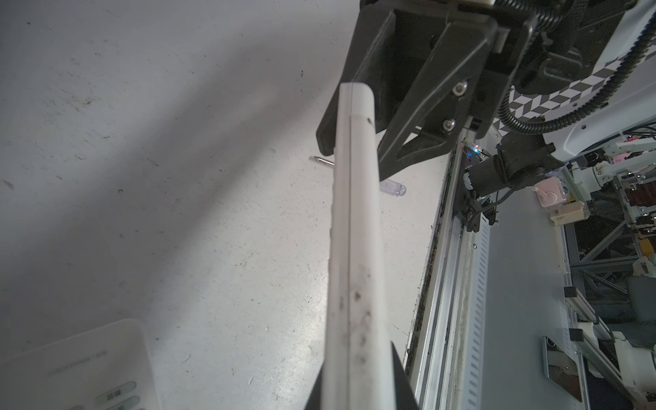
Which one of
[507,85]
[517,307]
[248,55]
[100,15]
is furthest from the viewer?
[517,307]

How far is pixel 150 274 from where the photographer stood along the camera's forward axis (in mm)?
162

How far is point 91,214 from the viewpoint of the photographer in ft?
0.501

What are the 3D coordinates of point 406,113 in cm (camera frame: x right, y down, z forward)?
(2.7, -5.0, 11.2)

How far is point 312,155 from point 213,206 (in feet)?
0.394

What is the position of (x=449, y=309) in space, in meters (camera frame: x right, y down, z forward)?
(0.142, 0.117, 0.341)

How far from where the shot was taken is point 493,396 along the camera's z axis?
1.119ft

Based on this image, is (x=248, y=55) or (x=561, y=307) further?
(x=561, y=307)

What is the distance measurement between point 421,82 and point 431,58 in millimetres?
11

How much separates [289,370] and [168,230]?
0.142m

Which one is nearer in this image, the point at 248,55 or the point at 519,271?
the point at 248,55

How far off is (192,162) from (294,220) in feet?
0.323

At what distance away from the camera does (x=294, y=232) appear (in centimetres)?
23.1

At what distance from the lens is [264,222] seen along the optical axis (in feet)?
0.713

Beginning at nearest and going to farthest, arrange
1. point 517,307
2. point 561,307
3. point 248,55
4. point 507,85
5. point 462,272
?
point 507,85 → point 248,55 → point 462,272 → point 517,307 → point 561,307

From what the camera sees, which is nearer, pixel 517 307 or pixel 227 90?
pixel 227 90

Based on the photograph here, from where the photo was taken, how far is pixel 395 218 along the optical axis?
327 mm

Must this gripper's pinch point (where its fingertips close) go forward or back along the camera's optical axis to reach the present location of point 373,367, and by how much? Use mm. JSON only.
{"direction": "back", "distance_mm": 43}

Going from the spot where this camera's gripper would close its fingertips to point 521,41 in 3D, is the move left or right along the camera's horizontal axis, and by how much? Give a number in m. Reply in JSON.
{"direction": "right", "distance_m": 0.085}

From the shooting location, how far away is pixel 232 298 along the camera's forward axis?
0.611 ft

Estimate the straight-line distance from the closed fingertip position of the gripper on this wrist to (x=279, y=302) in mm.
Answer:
131

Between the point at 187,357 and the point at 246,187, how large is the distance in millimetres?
132

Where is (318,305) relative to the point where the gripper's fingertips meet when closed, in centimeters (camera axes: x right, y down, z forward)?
(-3.3, 2.4, 13.2)

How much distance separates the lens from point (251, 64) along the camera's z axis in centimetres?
25.4

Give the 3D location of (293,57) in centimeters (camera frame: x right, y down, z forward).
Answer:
(-7.5, -19.9, 29.3)

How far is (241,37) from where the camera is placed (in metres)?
0.256

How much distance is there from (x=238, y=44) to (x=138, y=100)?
0.399 ft
